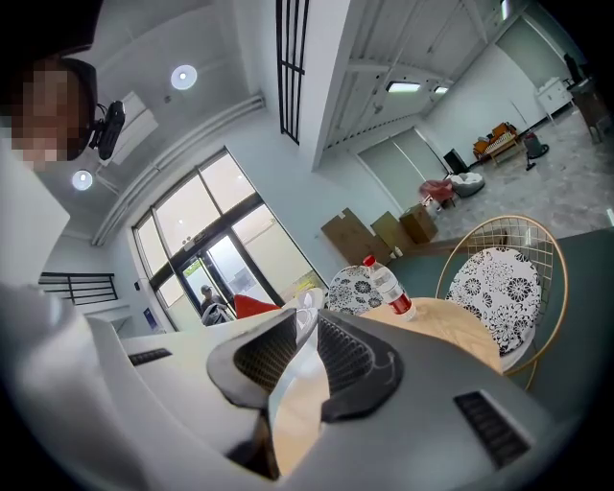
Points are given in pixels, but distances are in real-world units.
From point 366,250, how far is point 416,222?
117.6 cm

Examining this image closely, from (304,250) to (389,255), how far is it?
1.596 metres

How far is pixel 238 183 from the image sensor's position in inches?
115.33

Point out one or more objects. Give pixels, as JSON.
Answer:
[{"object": "watermelon", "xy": [251, 307]}]

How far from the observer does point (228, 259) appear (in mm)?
2758

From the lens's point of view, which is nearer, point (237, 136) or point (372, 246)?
point (372, 246)

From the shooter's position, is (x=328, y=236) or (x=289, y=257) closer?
(x=328, y=236)

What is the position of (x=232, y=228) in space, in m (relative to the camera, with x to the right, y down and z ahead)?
(-1.560, -0.263, 2.842)

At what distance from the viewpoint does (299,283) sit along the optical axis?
2.790m

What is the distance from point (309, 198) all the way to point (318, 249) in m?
0.986

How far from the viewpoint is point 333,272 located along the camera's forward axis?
2.599m

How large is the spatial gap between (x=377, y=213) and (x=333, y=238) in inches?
46.95

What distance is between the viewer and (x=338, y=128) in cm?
230.5

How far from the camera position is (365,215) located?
9.093ft

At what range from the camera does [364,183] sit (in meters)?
2.869

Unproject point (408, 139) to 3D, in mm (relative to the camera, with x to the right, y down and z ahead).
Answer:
(2960, -2985, 3220)

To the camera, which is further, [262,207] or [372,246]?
[262,207]

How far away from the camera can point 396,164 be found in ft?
10.074
